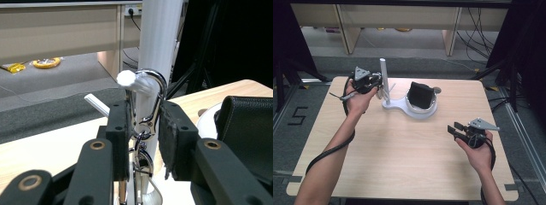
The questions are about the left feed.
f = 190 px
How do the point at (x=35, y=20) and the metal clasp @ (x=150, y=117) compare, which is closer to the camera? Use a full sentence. Weighing the point at (x=35, y=20) against the metal clasp @ (x=150, y=117) for camera distance, the nearer is the metal clasp @ (x=150, y=117).
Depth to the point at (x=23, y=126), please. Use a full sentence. The estimated depth of the point at (x=23, y=126) from the camera is 121.1 cm.
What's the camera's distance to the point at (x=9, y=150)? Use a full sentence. Looking through the camera, the point at (x=9, y=150) is about 29.6 cm away.
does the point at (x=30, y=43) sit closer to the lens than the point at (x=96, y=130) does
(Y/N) N
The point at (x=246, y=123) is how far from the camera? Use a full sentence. From where the picture was taken, the point at (x=246, y=123) is about 20.8 cm away.
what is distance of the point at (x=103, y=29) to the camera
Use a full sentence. Relative to the camera, the point at (x=103, y=29) sits at a depth of 153.3 cm.
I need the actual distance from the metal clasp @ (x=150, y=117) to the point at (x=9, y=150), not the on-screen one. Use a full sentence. The direct distance between the metal clasp @ (x=150, y=117) and the point at (x=9, y=150) works out to 30.8 cm.
